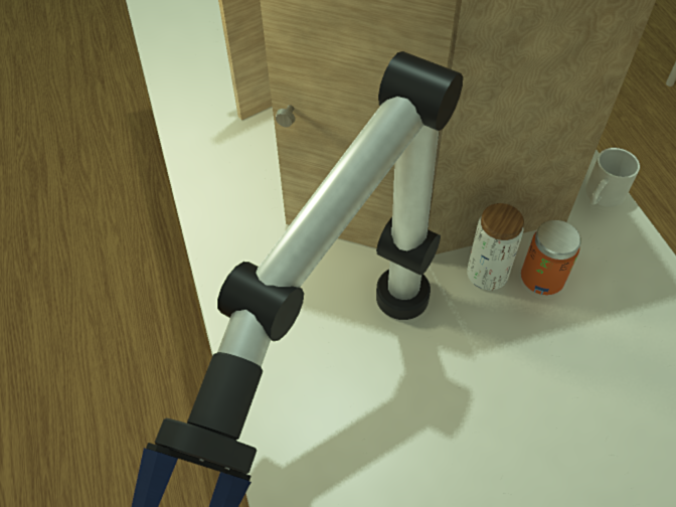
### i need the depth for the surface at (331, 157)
41.0 inches.

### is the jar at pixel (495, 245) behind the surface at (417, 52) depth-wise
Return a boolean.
True

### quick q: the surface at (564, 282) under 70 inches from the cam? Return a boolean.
True

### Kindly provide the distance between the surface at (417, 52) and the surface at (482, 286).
17.0 inches.

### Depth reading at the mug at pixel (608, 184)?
47.1 inches.

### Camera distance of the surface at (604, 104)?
38.9 inches.

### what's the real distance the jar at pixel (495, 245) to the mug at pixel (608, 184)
12.1 inches.

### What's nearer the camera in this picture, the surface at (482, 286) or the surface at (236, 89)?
The surface at (482, 286).

